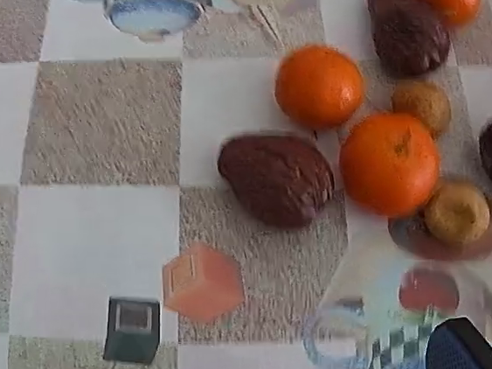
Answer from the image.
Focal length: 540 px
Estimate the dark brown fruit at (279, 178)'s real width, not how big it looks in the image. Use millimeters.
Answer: 40 mm.
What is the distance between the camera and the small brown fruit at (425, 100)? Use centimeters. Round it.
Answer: 21 cm.
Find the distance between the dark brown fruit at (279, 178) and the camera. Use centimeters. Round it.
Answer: 19 cm.
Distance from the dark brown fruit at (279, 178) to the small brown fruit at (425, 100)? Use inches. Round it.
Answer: 3 in.
